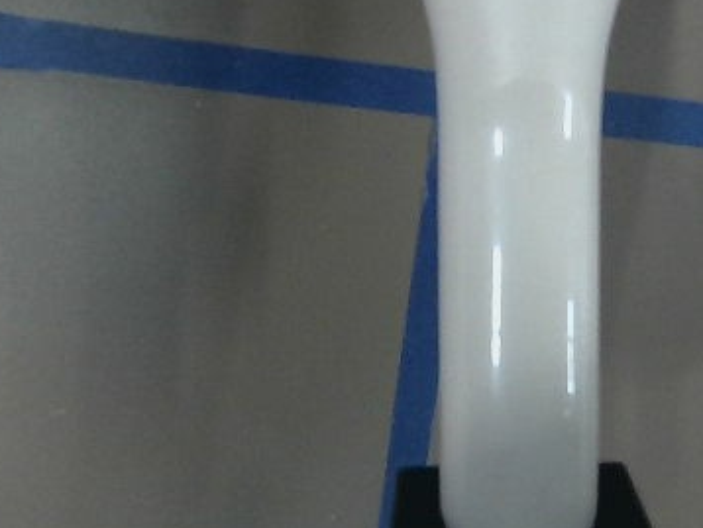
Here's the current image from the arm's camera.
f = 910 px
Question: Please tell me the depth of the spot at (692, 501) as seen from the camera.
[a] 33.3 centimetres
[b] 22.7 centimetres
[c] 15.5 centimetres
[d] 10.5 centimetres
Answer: b

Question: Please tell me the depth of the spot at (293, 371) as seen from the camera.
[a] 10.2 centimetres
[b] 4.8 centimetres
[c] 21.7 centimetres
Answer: c

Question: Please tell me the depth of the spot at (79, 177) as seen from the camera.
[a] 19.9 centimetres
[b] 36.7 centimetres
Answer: a

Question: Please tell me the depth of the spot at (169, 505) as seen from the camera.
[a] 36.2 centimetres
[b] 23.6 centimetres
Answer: b

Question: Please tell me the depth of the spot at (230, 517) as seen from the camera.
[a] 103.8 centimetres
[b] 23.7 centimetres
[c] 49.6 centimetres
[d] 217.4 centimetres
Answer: b

